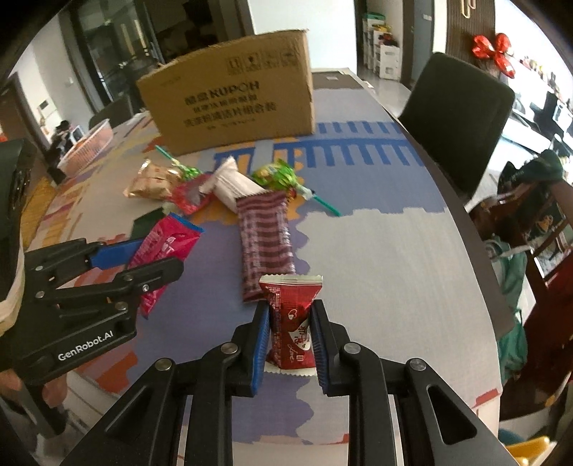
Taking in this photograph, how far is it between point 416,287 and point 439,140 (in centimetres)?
61.5

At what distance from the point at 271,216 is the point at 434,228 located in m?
0.15

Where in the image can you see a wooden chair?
[537,287]

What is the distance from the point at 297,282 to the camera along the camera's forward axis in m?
0.12

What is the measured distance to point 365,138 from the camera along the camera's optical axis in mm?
265

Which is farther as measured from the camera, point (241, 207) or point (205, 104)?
point (205, 104)

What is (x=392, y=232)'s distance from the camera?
0.602 ft

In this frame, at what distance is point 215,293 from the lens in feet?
0.57

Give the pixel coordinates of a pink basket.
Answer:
(86, 149)

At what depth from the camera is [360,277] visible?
166 mm

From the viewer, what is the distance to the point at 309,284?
0.377ft

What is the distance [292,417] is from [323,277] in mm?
108

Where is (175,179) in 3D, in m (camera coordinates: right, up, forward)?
(-0.147, 0.086, 0.248)

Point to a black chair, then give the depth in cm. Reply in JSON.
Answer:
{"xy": [455, 118], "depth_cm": 41.2}

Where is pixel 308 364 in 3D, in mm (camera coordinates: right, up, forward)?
(10, -65, 109)

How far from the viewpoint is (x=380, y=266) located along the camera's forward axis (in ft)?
0.55

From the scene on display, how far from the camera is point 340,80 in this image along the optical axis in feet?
1.41

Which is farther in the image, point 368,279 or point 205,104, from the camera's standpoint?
point 205,104

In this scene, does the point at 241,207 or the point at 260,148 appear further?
the point at 260,148

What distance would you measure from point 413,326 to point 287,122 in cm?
27.3

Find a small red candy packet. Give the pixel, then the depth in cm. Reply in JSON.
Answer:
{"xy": [290, 323], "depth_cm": 10.8}
